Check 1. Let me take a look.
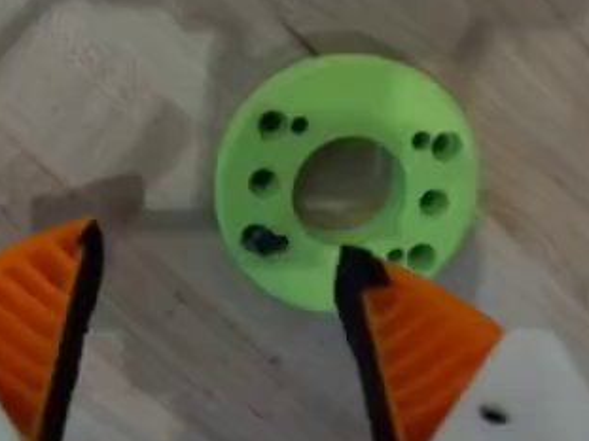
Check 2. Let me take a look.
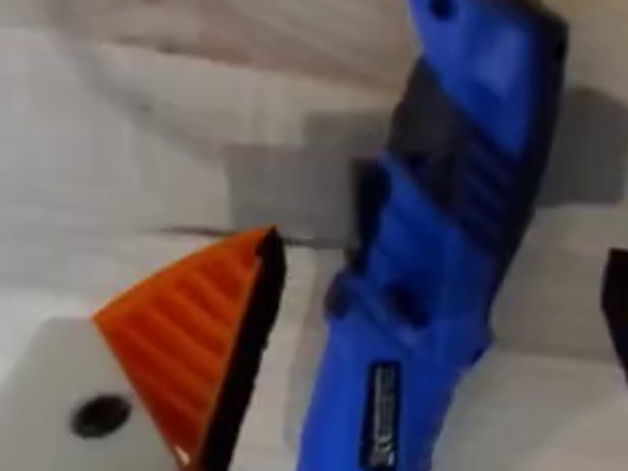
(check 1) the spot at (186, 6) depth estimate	22.7 cm
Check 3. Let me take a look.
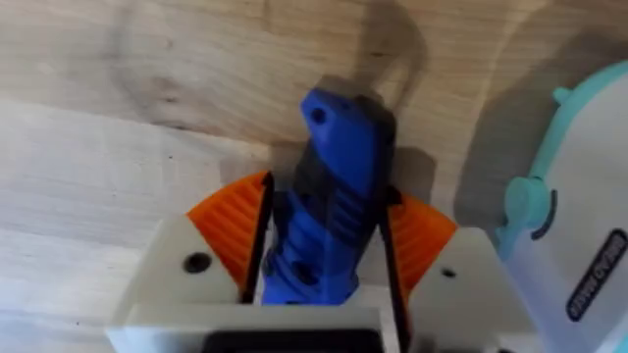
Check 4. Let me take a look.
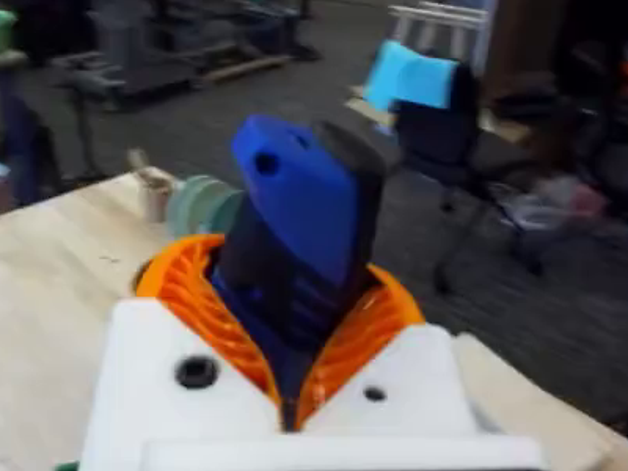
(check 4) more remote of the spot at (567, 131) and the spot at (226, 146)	the spot at (226, 146)
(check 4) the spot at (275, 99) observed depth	429.9 cm
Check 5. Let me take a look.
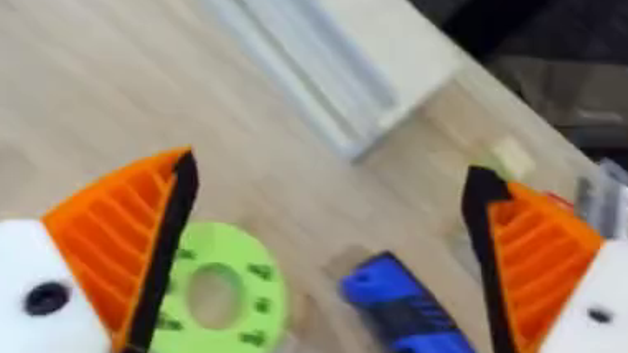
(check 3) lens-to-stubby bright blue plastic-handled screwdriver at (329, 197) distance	17.6 cm
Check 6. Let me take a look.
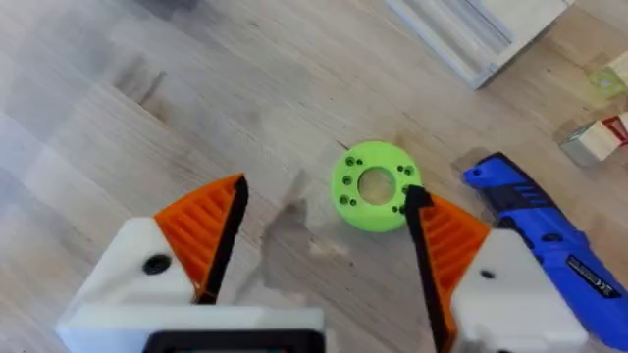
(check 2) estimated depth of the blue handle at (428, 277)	20.9 cm
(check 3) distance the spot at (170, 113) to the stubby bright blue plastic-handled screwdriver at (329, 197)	9.3 cm
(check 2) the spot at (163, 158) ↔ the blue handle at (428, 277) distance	9.4 cm
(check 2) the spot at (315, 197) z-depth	24.4 cm
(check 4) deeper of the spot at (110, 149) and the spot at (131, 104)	the spot at (131, 104)
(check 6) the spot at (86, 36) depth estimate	40.1 cm
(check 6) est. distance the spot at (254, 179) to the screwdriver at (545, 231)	27.5 cm
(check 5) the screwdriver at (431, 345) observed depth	37.9 cm
